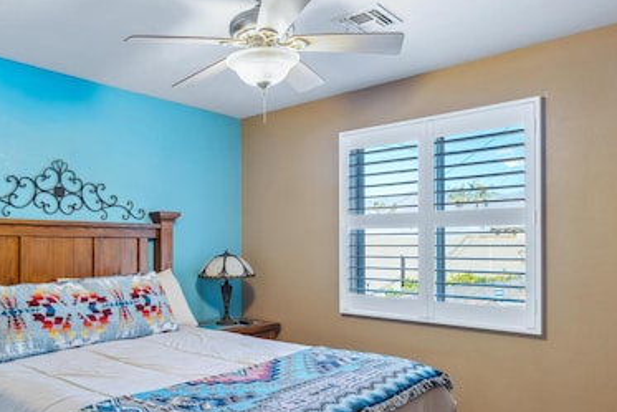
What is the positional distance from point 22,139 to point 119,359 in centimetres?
159

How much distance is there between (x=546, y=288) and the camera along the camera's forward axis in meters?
2.98

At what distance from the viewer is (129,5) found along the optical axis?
7.81 feet

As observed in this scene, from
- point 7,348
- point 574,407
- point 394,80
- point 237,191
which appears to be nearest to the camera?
point 7,348

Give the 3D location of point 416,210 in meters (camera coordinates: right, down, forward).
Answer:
(0.70, 0.04, 3.52)

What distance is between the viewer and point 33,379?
6.18 feet

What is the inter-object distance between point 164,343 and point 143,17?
5.53 ft

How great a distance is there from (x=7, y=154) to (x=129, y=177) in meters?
0.86

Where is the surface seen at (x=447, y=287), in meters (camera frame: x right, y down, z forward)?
(0.87, 0.53, 3.34)

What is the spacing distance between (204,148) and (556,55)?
251 centimetres

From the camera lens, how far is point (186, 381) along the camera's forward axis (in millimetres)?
1966

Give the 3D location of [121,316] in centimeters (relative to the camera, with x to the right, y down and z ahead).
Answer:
(-105, 62, 271)

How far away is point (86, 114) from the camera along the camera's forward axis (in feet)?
10.9

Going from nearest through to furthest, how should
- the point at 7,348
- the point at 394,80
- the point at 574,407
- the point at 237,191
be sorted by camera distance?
the point at 7,348 < the point at 574,407 < the point at 394,80 < the point at 237,191

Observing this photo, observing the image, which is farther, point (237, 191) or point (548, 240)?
point (237, 191)

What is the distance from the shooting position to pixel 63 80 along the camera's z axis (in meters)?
3.22

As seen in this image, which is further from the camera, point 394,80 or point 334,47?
point 394,80

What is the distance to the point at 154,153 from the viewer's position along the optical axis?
3769 mm

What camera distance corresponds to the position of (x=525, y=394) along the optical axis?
2.99 meters

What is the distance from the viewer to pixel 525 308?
10.0 feet

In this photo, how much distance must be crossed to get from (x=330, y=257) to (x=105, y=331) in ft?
5.96

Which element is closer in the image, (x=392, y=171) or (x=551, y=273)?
(x=551, y=273)

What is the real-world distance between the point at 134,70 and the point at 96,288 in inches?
55.8
